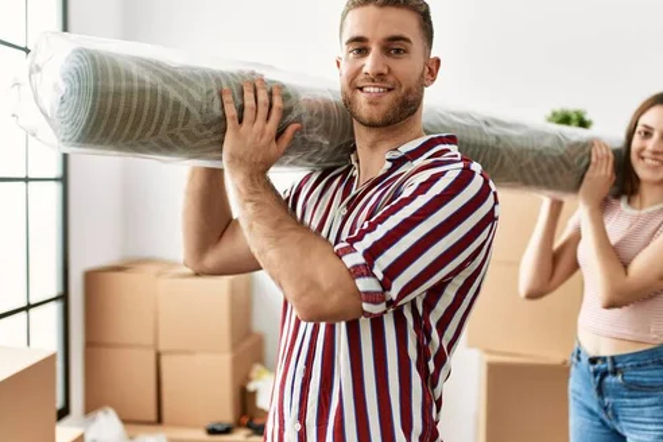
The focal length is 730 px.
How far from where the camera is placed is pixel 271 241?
105 centimetres

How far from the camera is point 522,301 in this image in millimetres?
2361

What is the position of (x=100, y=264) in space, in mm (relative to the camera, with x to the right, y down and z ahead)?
(-986, 186, 3143)

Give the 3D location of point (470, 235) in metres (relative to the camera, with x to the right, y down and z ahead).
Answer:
(0.21, 0.02, 1.07)

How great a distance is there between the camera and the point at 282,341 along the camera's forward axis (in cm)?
127

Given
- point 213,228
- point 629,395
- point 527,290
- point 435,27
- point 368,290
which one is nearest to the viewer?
point 368,290

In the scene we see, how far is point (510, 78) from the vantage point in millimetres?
3073

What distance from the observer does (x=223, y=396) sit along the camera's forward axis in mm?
2955

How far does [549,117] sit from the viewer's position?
2.36m

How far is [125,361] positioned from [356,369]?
2133 mm

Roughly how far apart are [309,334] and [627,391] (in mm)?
973

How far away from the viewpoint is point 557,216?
6.74 feet

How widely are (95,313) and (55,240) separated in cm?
35

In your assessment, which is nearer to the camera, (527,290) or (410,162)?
(410,162)

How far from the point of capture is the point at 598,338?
1.85 m

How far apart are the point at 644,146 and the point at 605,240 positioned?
9.9 inches

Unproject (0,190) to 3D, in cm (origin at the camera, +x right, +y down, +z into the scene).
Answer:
(-111, -10, 248)

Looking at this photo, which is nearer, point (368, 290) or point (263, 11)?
point (368, 290)

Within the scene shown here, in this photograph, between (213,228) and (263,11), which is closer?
(213,228)

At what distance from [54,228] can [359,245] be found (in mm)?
2153

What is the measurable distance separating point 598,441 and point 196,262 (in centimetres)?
111

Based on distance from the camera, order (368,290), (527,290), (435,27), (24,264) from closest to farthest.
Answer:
(368,290)
(527,290)
(24,264)
(435,27)

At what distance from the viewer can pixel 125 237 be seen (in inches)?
134
